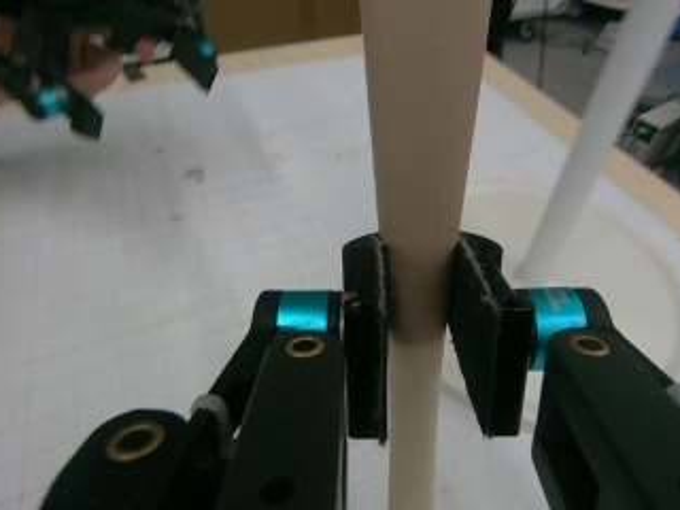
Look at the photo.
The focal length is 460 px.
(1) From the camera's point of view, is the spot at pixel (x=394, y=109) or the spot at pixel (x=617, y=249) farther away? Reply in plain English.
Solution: I think the spot at pixel (x=617, y=249).
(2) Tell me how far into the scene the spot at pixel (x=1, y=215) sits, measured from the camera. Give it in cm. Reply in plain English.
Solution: Roughly 37.2 cm.
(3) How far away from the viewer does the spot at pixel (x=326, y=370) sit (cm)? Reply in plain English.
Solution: I'd say 6.3 cm.
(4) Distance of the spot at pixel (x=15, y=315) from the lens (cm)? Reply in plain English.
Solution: Depth: 30.5 cm.
